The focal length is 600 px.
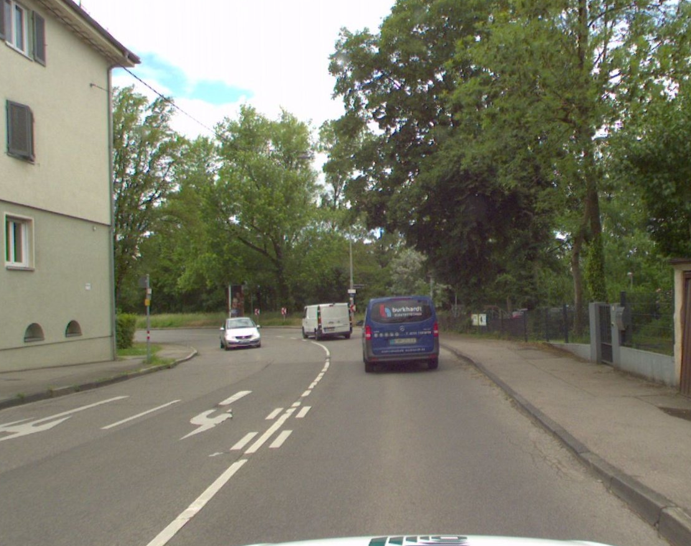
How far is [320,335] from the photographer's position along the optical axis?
105ft

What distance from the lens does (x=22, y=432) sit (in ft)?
30.0

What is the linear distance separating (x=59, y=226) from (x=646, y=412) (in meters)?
17.8

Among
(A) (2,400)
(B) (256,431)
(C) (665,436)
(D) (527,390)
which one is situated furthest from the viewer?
(A) (2,400)

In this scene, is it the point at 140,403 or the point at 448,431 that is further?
the point at 140,403

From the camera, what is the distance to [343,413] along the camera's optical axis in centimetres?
898

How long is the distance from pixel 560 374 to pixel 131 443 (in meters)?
7.90

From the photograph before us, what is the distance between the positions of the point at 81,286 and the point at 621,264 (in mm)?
53908

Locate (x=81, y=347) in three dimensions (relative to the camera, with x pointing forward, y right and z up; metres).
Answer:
(20.66, -8.43, -2.44)

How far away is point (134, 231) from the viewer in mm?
37445

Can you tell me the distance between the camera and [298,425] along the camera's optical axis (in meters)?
8.20

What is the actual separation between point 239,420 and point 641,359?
23.8 feet

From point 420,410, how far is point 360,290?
45892 mm

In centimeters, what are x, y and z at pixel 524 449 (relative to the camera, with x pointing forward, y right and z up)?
(614, 193, -186)

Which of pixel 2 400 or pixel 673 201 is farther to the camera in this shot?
pixel 2 400

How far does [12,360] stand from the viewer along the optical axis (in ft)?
56.8

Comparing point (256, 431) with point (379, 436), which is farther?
point (256, 431)

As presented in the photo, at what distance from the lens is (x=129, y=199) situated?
38.2 metres

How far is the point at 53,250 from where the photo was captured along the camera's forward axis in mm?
19373

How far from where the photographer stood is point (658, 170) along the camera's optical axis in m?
9.08

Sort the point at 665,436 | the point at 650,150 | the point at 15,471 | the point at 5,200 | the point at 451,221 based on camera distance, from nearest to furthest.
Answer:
the point at 665,436, the point at 15,471, the point at 650,150, the point at 5,200, the point at 451,221

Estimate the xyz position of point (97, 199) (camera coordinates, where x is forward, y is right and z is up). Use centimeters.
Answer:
(2193, -831, 241)

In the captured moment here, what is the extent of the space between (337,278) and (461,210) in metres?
31.9
